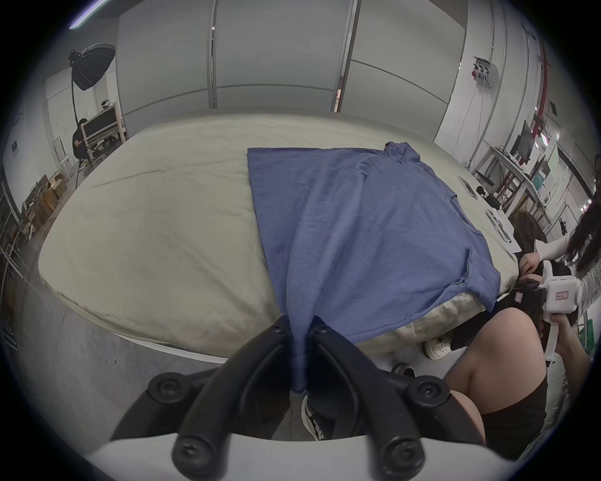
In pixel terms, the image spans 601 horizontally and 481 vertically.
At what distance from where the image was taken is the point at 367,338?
0.179 meters

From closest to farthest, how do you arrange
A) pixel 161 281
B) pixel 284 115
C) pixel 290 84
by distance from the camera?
pixel 161 281 < pixel 284 115 < pixel 290 84

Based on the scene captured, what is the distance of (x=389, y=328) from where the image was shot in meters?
0.184

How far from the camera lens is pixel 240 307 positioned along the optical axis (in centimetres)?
19.3

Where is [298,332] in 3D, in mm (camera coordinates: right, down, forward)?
(-1, 54, 97)

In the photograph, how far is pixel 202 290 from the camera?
196mm

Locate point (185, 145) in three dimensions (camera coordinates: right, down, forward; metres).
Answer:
(-0.351, -0.291, 0.417)

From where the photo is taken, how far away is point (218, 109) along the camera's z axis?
0.741m

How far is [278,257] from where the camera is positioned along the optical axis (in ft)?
0.760

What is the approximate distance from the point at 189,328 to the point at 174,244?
128mm

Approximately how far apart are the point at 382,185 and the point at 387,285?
0.816 feet

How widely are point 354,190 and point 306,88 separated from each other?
133.5cm

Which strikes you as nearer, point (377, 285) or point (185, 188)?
point (377, 285)

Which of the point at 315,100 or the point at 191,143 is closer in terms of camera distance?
the point at 191,143

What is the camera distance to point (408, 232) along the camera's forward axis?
0.912ft

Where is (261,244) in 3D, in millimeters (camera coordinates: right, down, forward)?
(-56, 5, 247)

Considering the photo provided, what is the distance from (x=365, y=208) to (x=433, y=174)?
41.5 centimetres

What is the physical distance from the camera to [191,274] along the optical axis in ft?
0.675

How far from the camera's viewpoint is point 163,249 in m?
0.218

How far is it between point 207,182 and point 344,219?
273 millimetres

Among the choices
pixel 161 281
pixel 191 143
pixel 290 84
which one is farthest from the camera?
pixel 290 84

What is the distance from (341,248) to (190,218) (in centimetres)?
24.2

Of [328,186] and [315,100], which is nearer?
[328,186]
